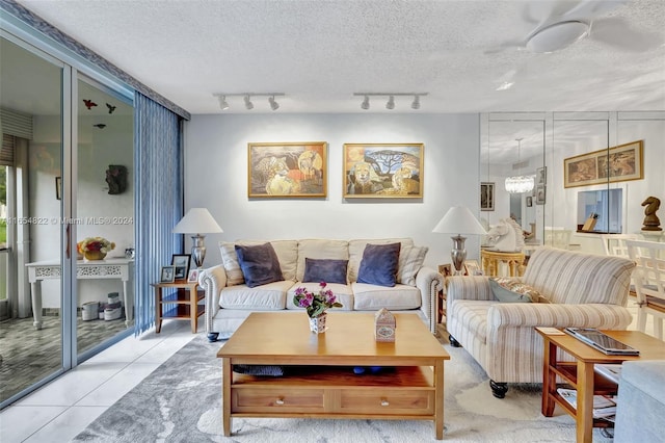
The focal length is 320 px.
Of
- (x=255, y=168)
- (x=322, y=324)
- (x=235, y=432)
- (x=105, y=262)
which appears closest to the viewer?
(x=235, y=432)

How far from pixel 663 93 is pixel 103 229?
19.1 ft

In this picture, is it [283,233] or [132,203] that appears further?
[283,233]

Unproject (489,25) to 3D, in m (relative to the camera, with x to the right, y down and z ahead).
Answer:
(1.05, -1.31, 2.15)

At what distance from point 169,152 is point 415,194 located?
300 cm

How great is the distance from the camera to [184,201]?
4156mm

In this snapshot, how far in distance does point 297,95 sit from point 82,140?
6.56 feet

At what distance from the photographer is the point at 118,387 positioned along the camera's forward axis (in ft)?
7.39

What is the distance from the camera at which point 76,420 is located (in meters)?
1.88

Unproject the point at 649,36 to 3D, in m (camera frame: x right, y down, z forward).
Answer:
(2.28, -1.32, 2.30)

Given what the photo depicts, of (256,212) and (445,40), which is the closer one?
(445,40)

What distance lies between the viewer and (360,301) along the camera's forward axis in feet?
10.1

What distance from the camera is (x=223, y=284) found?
10.6 ft

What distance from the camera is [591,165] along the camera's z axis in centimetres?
417

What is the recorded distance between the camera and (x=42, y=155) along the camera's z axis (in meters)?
2.37

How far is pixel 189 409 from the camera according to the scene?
2.00 metres

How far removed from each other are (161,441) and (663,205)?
18.8 feet

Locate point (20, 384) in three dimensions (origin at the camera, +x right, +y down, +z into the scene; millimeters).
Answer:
(-2107, 1097, 2168)

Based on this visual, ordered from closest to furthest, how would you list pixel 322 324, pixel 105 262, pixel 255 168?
pixel 322 324 → pixel 105 262 → pixel 255 168

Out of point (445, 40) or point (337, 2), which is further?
point (445, 40)

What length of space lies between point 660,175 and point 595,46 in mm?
2773

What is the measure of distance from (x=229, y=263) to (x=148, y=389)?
142 cm

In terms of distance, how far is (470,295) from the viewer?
9.47 feet
